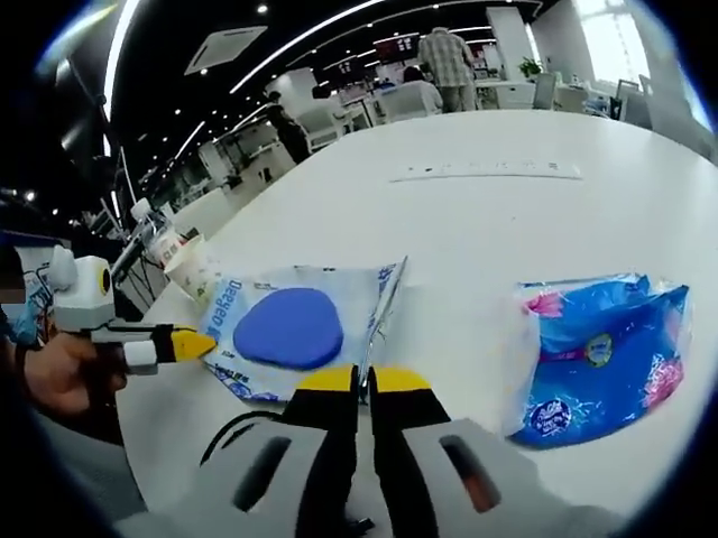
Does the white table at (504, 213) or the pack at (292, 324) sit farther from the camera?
The white table

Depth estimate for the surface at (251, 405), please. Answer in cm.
14.0 centimetres

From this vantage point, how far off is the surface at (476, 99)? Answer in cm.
171.3 centimetres

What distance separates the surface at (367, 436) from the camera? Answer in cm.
10.5 centimetres

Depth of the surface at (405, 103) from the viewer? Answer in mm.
1918 millimetres

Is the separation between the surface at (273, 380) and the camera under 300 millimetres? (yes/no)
Yes

